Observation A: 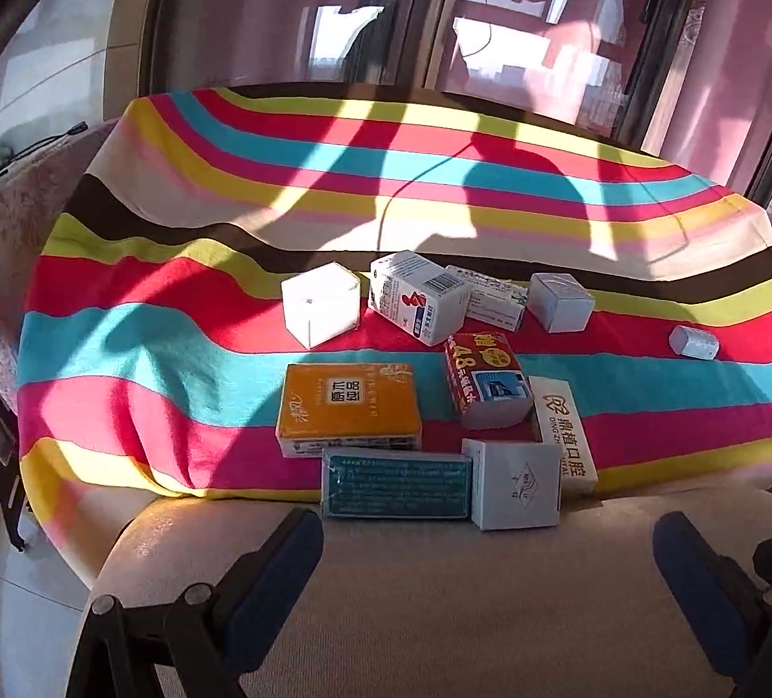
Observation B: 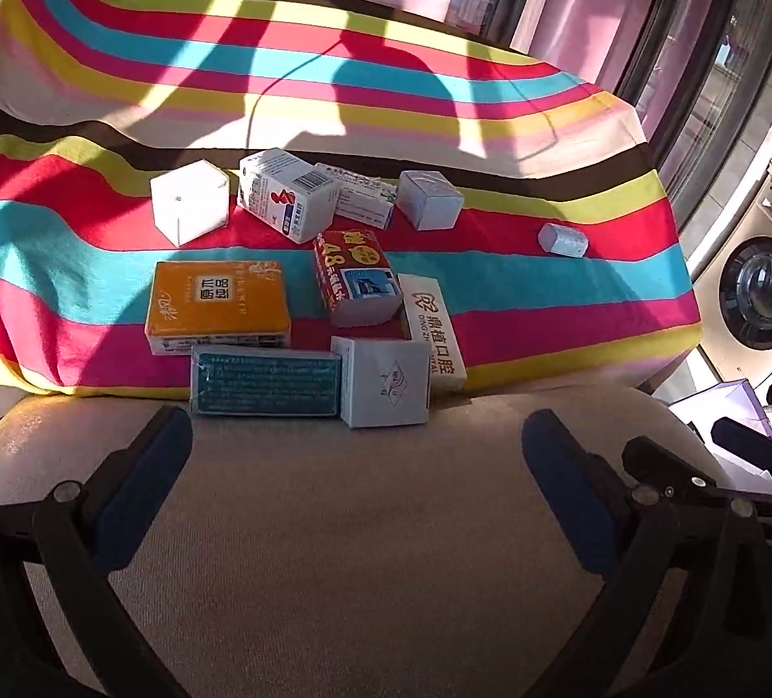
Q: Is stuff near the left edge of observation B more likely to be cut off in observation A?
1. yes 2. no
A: 2.
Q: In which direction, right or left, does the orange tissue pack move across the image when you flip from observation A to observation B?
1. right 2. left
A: 2.
